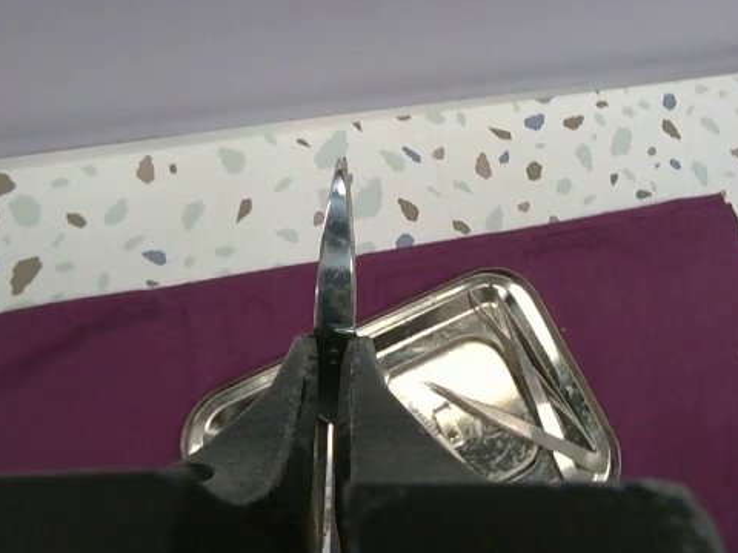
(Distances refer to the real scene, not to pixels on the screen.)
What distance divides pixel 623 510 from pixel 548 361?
381 mm

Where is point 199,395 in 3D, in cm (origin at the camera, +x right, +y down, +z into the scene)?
(-10.3, 7.2, 36.8)

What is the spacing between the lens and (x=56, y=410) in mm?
355

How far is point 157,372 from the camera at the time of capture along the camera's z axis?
14.50 inches

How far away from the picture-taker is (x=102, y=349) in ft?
1.20

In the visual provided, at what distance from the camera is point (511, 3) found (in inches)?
14.72

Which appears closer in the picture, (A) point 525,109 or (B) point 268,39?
(B) point 268,39

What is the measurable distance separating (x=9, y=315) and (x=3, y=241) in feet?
0.16

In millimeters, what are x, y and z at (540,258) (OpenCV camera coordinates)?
(121, -13, 421)

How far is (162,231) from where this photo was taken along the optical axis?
39.3 cm

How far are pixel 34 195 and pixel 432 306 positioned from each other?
0.27 m

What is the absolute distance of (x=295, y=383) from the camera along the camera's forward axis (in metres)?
0.11

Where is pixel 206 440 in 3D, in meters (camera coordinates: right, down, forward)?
(-0.096, 0.097, 0.361)

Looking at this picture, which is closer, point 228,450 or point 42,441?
point 228,450

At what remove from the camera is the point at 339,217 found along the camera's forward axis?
130 mm

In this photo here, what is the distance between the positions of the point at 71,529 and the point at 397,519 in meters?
0.02

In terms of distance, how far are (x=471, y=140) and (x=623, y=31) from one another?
0.14m

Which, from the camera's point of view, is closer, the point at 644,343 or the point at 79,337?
the point at 79,337

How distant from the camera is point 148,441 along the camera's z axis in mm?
357

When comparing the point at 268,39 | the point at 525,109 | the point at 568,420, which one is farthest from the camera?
the point at 525,109

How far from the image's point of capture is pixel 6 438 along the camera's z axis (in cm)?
34.8

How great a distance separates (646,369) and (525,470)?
0.11 meters

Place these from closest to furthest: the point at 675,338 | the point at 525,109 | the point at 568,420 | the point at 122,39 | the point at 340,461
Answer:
the point at 340,461 < the point at 122,39 < the point at 568,420 < the point at 675,338 < the point at 525,109
